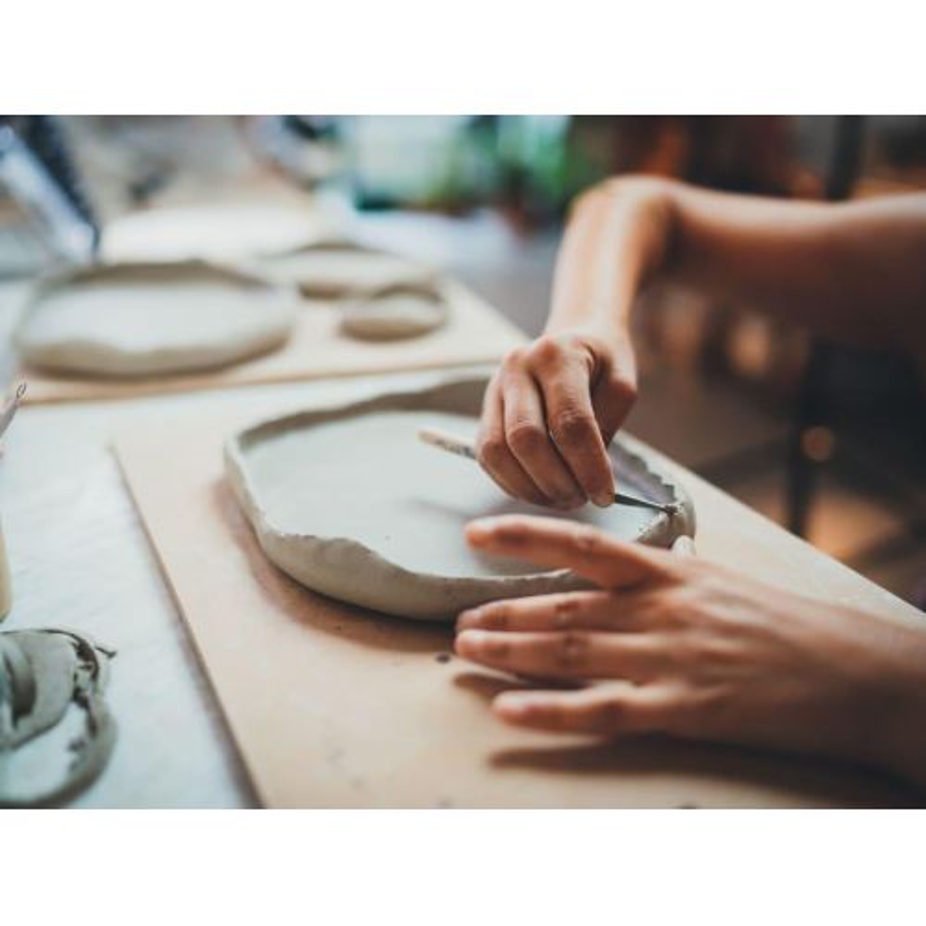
Question: If you measured from the camera, would the unfinished clay plate at x=408, y=506 or the round clay disc at x=152, y=321 be closer?
Answer: unfinished clay plate

Question: The surface at x=345, y=330 — depth, in centimetres?
Answer: 102.1

Question: Could you figure out which of the pottery tool at x=471, y=454 and the wooden board at x=315, y=354 is farther away?
Answer: wooden board

Question: Between the round clay disc at x=152, y=321 and the unfinished clay plate at x=408, y=506, how far is it, in centimetres?
Answer: 34.4

Question: How far off is the surface at x=230, y=619 from whoever took this picture, in centimetres?
Answer: 67.3

Question: Could you estimate how far the surface at x=428, y=756 is from the camera, in centimetres?
Answer: 60.5

Question: I'm wondering how far the pottery tool at x=471, y=454 is from the wooden board at x=315, y=354. Give it in centimetres.
Answer: 27.0

Question: What distance separates the surface at x=550, y=386 from the camera, in centimetres?
Answer: 69.7

